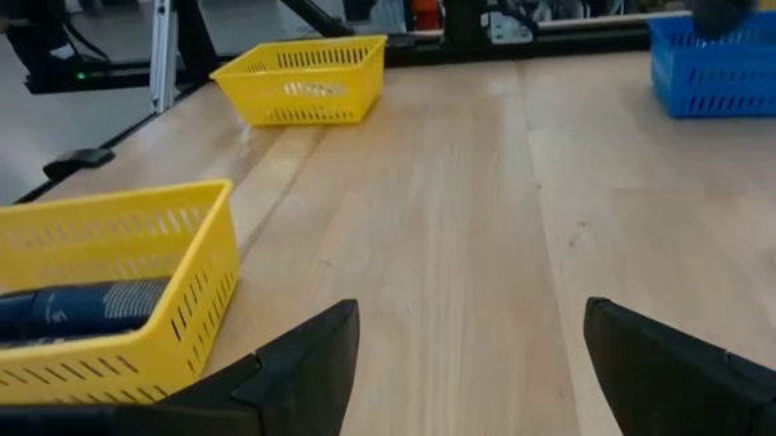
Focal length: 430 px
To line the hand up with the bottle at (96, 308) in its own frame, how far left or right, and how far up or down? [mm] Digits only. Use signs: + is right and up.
(-175, -48)
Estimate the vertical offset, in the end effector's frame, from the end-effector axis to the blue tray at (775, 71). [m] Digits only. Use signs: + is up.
0.065
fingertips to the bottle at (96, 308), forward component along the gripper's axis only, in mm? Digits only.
89
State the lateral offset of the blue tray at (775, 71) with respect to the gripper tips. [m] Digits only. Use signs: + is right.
0.249
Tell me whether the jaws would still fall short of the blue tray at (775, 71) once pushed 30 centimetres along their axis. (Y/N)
N
